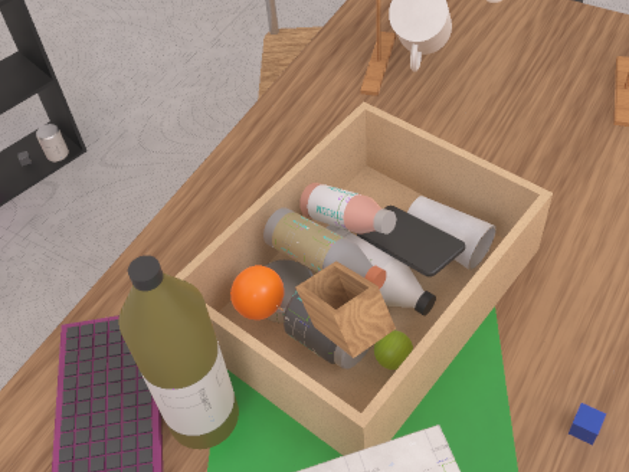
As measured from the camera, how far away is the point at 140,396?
0.966m

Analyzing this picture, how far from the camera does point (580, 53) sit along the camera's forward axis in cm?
133.1

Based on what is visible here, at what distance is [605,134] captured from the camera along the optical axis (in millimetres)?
1211

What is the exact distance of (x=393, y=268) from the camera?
1.002 meters

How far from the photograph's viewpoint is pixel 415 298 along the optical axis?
3.264 ft

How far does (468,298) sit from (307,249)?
208 mm

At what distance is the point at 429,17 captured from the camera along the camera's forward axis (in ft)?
3.934

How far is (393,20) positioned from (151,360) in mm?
700

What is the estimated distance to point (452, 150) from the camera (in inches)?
41.20

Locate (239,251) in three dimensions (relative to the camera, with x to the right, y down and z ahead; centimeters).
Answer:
(-9.8, 2.0, 101.8)

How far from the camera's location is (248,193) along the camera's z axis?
3.888 feet

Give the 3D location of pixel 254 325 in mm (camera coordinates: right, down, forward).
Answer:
(-80, 120, 1034)

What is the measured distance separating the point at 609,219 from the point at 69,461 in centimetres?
78.9

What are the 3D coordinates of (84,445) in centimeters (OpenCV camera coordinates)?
(-27.5, 25.0, 93.1)

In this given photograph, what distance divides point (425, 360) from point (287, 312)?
183 mm

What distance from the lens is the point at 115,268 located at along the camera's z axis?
1113mm
